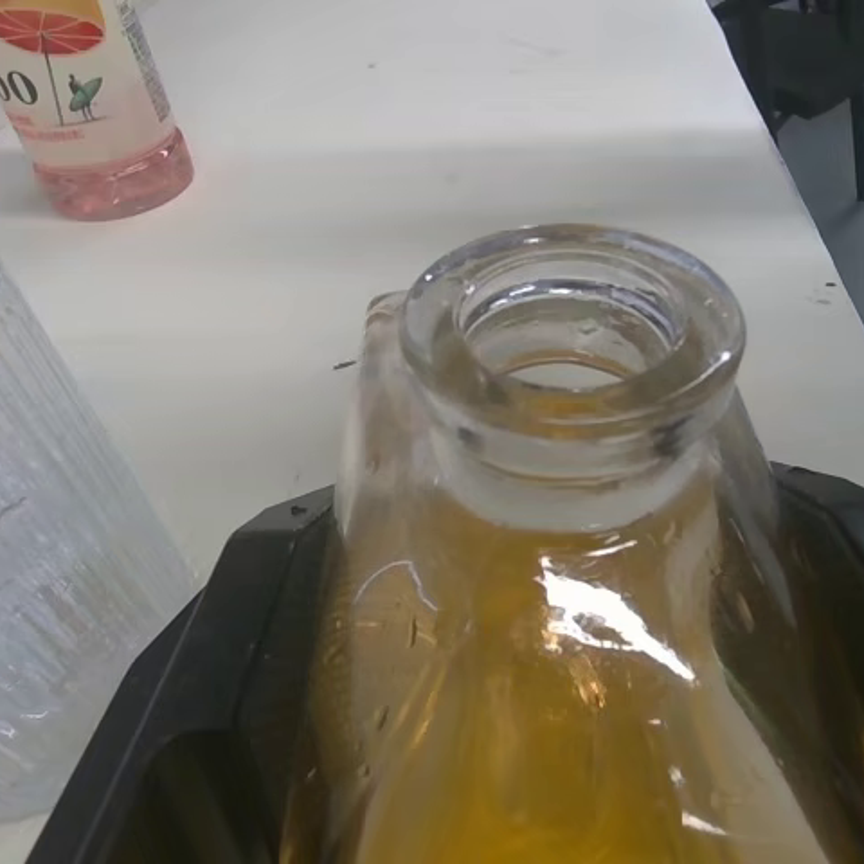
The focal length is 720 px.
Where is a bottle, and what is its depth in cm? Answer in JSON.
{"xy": [71, 71], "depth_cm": 25.5}
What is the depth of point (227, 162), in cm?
32.3
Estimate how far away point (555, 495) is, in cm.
7.4
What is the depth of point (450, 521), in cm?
7.6
